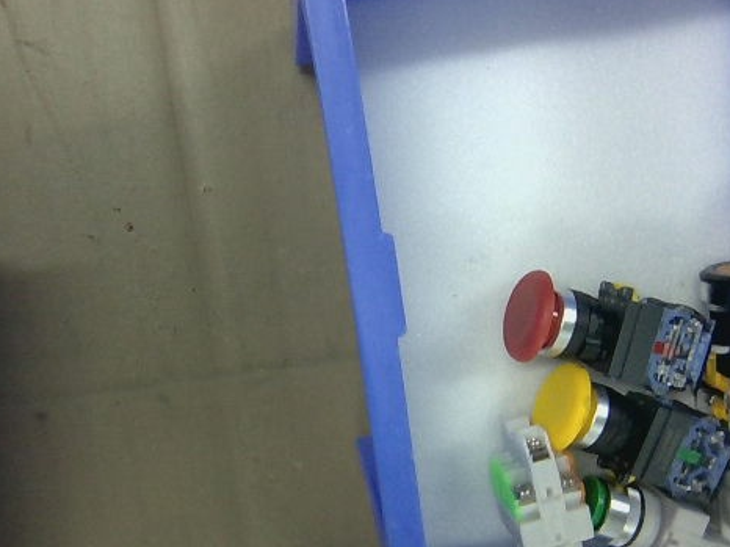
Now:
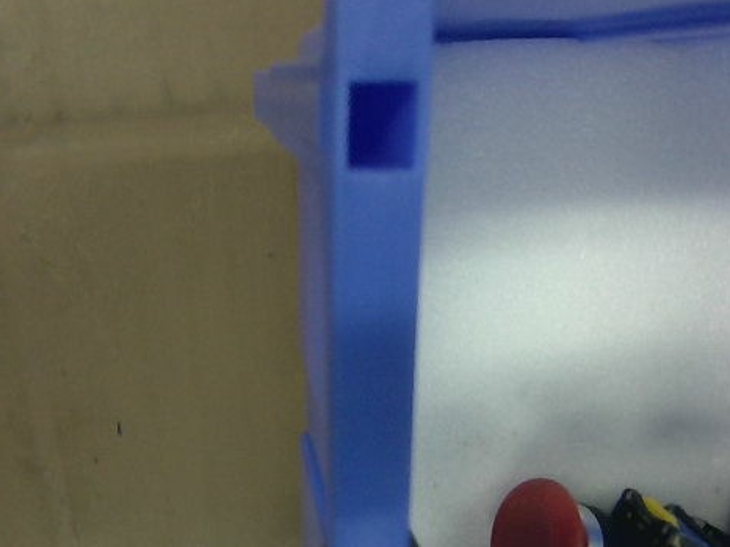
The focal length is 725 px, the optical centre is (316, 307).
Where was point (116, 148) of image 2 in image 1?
[332, 380]
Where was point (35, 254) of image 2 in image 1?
[265, 469]
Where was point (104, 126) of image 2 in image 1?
[322, 364]
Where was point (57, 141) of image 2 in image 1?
[285, 379]
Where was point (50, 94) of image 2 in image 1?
[281, 343]
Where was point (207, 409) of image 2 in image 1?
out of view
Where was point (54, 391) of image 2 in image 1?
out of view
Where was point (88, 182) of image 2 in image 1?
[309, 409]
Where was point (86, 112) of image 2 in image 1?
[309, 354]
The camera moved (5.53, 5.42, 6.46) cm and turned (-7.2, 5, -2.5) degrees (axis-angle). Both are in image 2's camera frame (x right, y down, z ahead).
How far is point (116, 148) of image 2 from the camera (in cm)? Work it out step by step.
Same point in image 1: (332, 380)
Lens distortion: small
Without the rotation = (332, 380) rotated by (7.2, -5, 2.5) degrees = (267, 288)
Disparity in x = 267 - 116 = 151 px
Pixels from centre = 267 - 316 = -49 px
Depth = (focal length * move right - pixels from centre * move ahead) / disparity = (725 * 5.53 - (-49) * 6.46) / 151 = (4009.25 - (-316.54)) / 151 = 4325.79 / 151 = 28.6 cm
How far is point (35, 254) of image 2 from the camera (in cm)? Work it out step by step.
Same point in image 1: (265, 469)
Lens distortion: small
Without the rotation = (265, 469) rotated by (7.2, -5, 2.5) degrees = (197, 373)
Disparity in x = 197 - 35 = 162 px
Pixels from centre = 197 - 316 = -119 px
Depth = (focal length * move right - pixels from centre * move ahead) / disparity = (725 * 5.53 - (-119) * 6.46) / 162 = (4009.25 - (-768.74)) / 162 = 4777.99 / 162 = 29.5 cm
